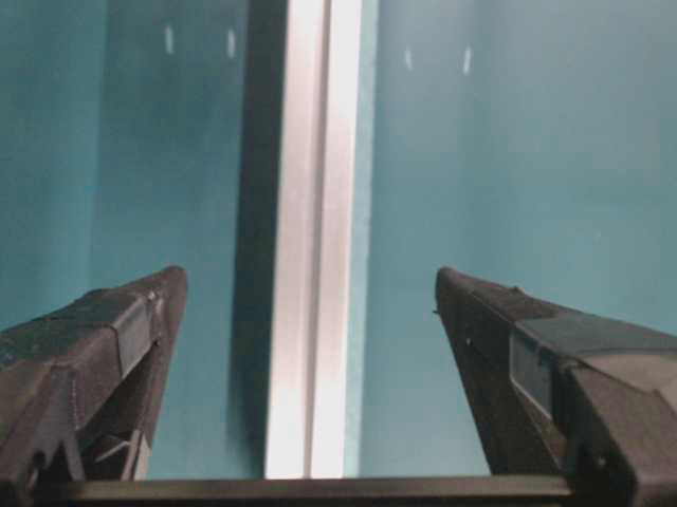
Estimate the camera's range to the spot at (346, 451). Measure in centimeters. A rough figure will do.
I'd say 32 centimeters.
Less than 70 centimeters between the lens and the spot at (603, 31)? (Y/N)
Y
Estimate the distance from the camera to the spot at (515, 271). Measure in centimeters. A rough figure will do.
Depth: 33 centimeters.
